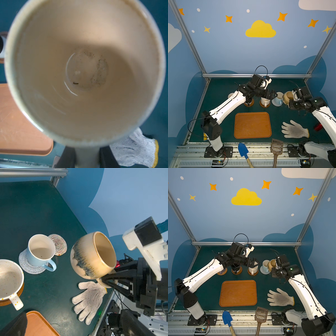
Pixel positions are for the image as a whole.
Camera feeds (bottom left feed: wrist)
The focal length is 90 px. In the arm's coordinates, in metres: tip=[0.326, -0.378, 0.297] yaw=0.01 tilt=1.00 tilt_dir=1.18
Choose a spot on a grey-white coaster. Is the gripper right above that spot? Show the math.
Grey-white coaster: at (28, 267)
Spot straight below the gripper: (29, 308)
Offset right in the picture ~ -0.025 m
Offset up in the picture ~ 0.126 m
Picture right, in the arm's axes = (cos(yaw), sin(yaw)) = (cos(0.01), sin(0.01)) = (1.000, 0.010)
Picture up, in the arm's axes = (-sin(yaw), cos(yaw)) = (-0.010, 1.000)
Move = offset right * picture right + offset up * picture up = -0.025 * (1.000, 0.010) + 0.126 * (-0.010, 1.000) = (-0.026, 0.126) m
Goal = tip + move = (0.326, -0.378) + (-0.026, 0.126) = (0.300, -0.252) m
Distance to move = sqrt((-0.026)**2 + 0.126**2) = 0.129 m
Lined up (within 0.02 m)? 0.129 >= 0.02, so no
